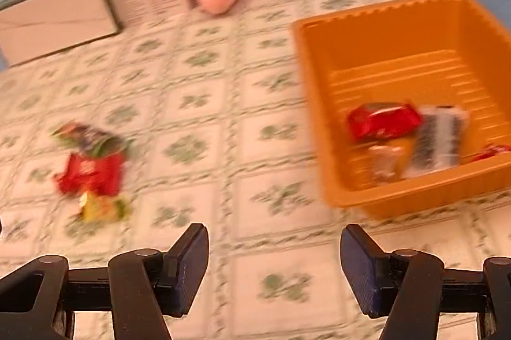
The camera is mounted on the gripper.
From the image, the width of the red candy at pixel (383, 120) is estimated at 33mm.
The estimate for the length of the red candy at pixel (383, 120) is 69mm.
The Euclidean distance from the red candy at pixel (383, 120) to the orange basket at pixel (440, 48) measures 167mm.
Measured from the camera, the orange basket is 479mm away.
